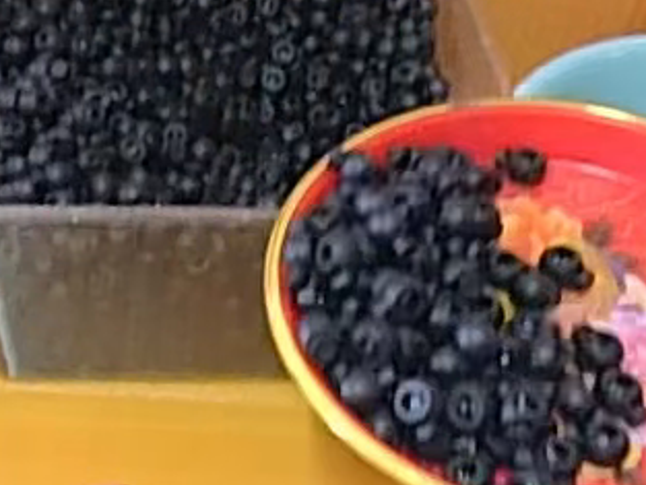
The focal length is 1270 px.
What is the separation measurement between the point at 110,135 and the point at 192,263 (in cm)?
8.9

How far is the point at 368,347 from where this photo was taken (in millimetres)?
457

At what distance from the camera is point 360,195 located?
0.509 meters

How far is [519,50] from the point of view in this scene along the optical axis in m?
0.852

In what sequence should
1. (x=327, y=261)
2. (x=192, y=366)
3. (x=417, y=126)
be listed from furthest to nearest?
(x=192, y=366)
(x=417, y=126)
(x=327, y=261)

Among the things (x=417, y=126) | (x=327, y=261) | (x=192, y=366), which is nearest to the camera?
(x=327, y=261)

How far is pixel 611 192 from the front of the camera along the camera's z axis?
0.554 meters

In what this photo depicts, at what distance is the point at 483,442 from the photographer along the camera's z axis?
452 mm

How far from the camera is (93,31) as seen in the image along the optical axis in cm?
71.0

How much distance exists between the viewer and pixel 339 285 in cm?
48.0

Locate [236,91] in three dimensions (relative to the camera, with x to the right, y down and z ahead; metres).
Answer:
(-0.052, -0.089, 0.749)

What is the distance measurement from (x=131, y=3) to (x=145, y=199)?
163 millimetres

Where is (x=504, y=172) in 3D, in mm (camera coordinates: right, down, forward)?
(79, -31, 563)

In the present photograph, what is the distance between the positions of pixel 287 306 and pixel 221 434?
0.187m

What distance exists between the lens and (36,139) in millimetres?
640

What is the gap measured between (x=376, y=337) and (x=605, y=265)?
117 millimetres

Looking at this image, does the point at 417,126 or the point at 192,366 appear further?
the point at 192,366

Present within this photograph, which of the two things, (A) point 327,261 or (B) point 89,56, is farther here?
(B) point 89,56

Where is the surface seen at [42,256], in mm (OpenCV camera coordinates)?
(-138, 7, 617)

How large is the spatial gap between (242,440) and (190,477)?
0.103 feet

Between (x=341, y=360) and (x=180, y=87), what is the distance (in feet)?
1.023

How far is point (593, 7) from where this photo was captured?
0.839m
